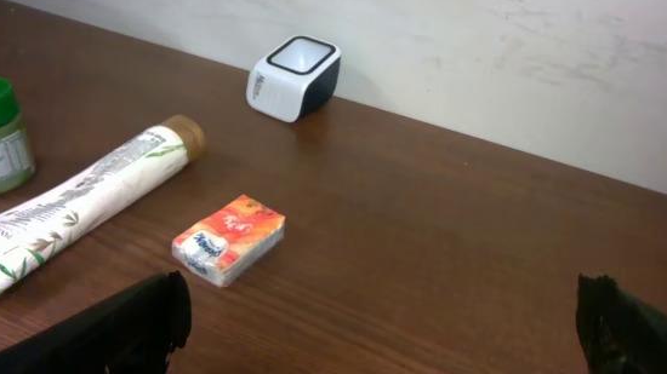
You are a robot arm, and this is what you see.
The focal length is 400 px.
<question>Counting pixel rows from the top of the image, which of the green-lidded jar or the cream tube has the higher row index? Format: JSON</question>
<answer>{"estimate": "the cream tube"}</answer>
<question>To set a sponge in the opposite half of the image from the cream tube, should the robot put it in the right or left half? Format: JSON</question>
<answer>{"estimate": "right"}</answer>
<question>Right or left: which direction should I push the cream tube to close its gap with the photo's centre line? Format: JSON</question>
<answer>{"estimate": "right"}</answer>
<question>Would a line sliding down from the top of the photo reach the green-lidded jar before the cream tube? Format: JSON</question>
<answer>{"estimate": "yes"}</answer>
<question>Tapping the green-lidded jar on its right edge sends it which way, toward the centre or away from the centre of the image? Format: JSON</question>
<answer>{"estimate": "away from the centre"}</answer>
